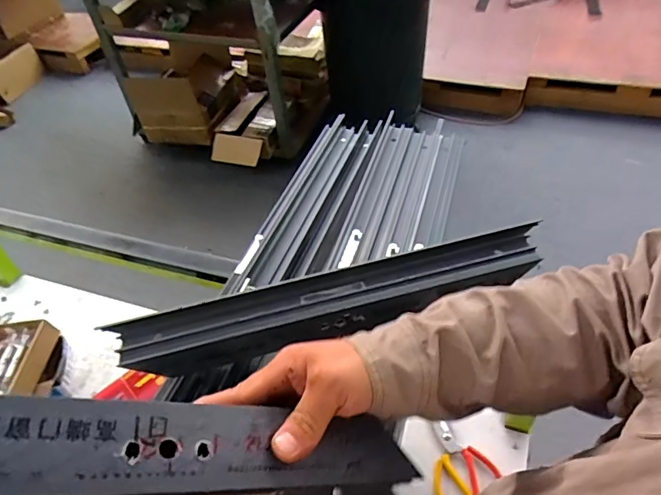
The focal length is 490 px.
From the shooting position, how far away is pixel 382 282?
2.027 feet

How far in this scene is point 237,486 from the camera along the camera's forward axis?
1.039 feet

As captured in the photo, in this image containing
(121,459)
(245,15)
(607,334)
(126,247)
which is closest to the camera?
(121,459)

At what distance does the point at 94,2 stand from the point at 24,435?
7.099 feet

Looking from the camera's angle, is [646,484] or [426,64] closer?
[646,484]

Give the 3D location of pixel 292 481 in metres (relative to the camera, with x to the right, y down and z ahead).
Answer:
(-0.026, 0.159, 0.335)

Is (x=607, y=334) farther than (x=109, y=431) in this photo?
Yes

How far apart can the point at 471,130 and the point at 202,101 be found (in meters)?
1.315

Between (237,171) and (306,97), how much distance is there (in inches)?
20.83

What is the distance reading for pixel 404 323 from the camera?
385 millimetres

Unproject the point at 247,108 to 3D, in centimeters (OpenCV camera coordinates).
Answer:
(-39.2, -65.2, 231.7)

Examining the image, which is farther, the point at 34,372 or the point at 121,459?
the point at 34,372

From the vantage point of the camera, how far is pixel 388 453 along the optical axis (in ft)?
1.274

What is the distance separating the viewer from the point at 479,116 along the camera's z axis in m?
2.628

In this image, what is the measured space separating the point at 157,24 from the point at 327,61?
2.490ft

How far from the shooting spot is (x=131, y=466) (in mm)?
280

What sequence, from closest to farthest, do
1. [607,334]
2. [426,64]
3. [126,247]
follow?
1. [607,334]
2. [126,247]
3. [426,64]

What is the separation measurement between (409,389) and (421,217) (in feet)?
2.523

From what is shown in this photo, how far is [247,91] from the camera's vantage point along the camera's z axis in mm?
2415

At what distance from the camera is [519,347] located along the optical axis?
376 millimetres

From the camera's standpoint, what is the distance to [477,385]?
1.227 feet

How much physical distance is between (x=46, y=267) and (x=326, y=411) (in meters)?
1.138

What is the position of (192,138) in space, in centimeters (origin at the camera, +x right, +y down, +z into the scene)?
(-63.8, -50.3, 228.0)
